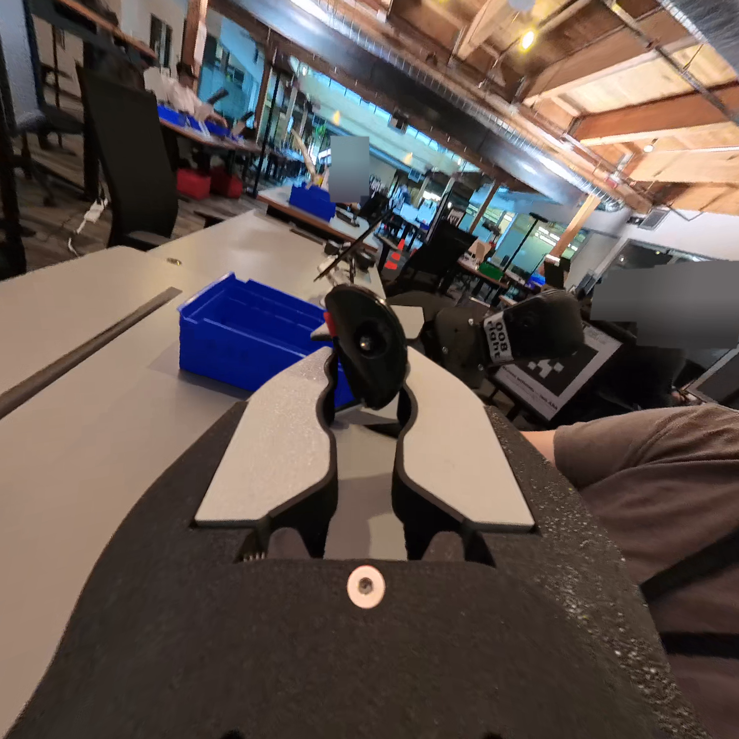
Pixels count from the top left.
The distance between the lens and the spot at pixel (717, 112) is 3.35 metres.
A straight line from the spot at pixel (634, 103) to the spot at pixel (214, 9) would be 6.49 metres long.
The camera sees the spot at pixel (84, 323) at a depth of 0.46 metres.
